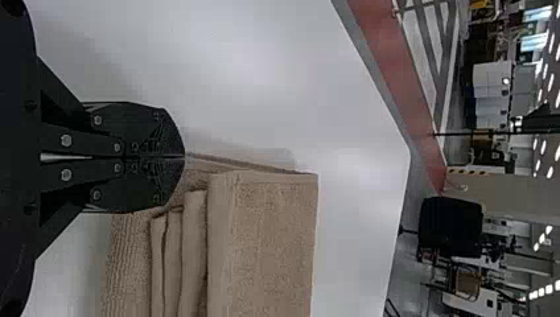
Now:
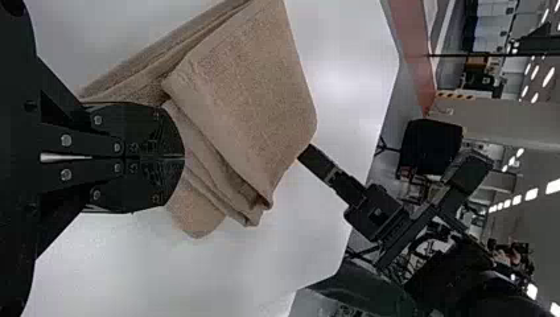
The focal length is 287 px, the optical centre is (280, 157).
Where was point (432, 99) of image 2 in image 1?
[444, 175]
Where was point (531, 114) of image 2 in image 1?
[550, 191]
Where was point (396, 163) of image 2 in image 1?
[416, 243]
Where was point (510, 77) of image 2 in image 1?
[519, 152]
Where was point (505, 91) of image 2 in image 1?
[517, 166]
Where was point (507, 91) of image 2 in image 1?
[520, 166]
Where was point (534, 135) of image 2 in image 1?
[556, 211]
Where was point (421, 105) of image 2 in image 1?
[434, 182]
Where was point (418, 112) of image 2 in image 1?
[431, 190]
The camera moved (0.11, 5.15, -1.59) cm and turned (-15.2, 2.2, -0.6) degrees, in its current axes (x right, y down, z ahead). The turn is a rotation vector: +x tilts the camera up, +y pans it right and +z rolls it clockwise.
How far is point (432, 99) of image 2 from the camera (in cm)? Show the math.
Match in image 1: (444, 175)
Lens distortion: small
Without the rotation = (444, 175) rotated by (15.2, -2.2, 0.6) degrees = (433, 100)
Parallax in x = 433 − 432 = 1 px, too small to triangulate
Estimated depth ≈ 578.7 cm
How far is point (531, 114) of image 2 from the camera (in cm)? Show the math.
Match in image 1: (550, 191)
Lens distortion: small
Without the rotation = (550, 191) rotated by (15.2, -2.2, 0.6) degrees = (531, 117)
Parallax in y = 117 − 114 = 3 px, too small to triangulate
Estimated depth ≈ 510.0 cm
